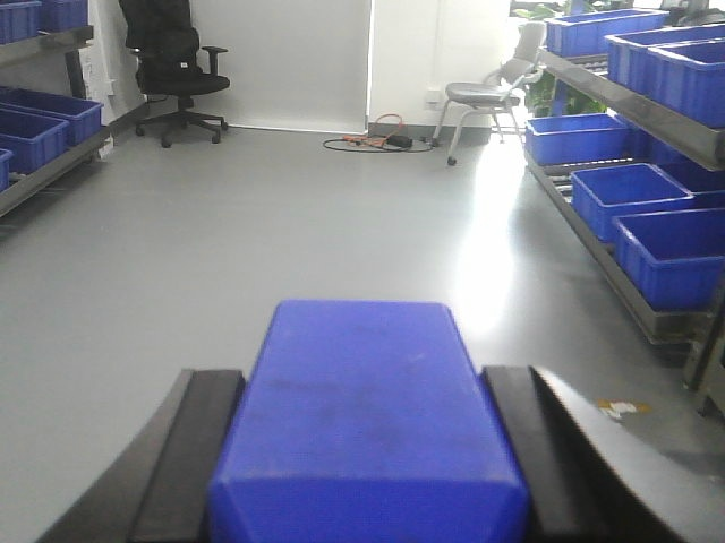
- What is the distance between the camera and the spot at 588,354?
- Around 5.9 ft
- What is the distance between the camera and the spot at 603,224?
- Around 6.7 ft
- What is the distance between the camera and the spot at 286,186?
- Around 10.3 ft
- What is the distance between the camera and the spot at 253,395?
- Around 0.3 ft
